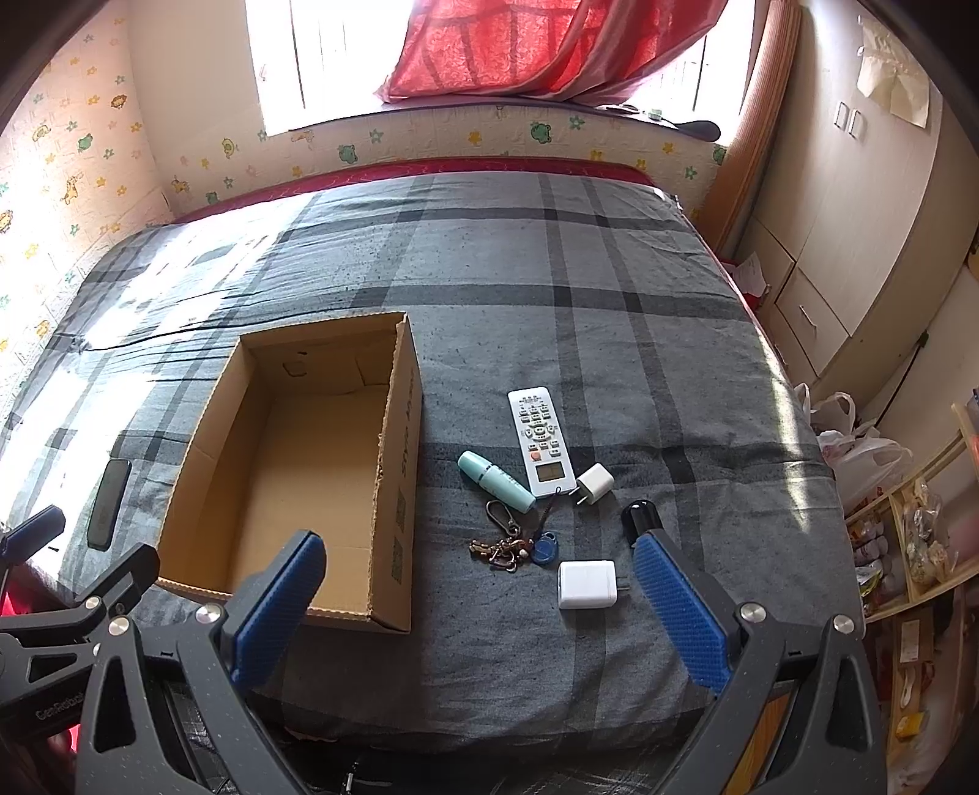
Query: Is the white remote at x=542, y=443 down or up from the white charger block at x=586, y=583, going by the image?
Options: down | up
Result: up
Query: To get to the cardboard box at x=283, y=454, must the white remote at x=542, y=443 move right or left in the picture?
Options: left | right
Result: left
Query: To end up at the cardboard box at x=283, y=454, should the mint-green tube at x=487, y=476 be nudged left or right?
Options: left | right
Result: left
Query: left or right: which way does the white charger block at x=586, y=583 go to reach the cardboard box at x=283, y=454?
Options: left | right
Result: left
